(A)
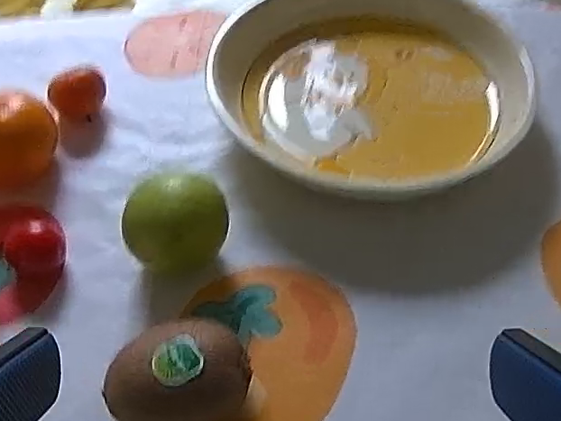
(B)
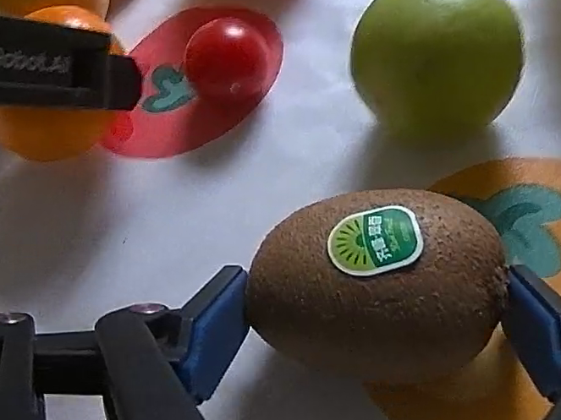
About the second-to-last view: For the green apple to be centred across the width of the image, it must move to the right.
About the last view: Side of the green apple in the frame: right.
